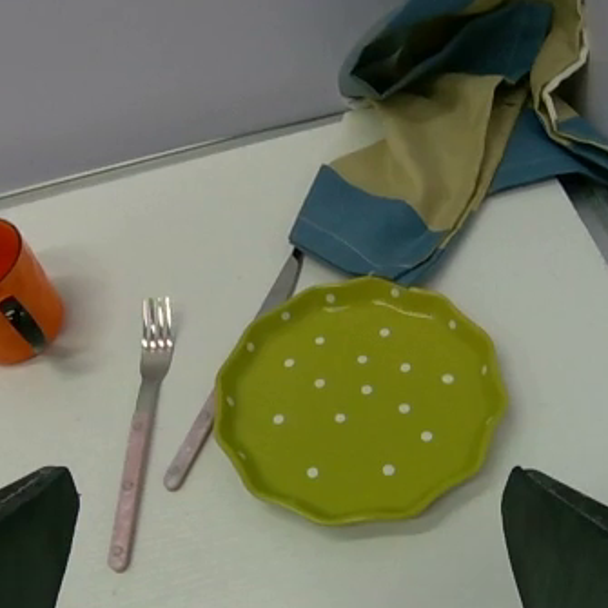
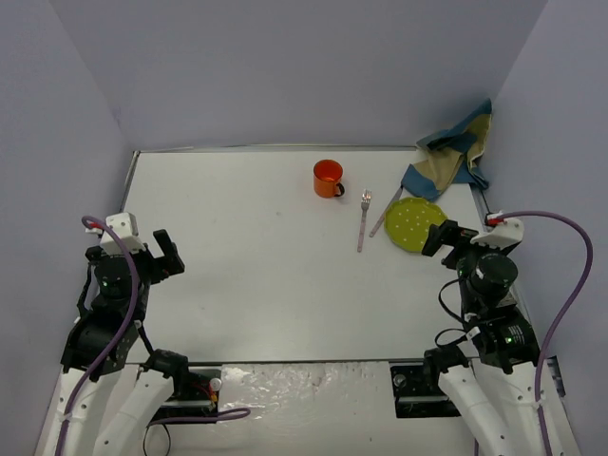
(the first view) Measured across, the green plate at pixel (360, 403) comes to 19.2 cm.
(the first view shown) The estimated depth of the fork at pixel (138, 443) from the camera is 50.4 cm.
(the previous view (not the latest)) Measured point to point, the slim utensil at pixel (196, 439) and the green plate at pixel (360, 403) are 11.6 cm apart.
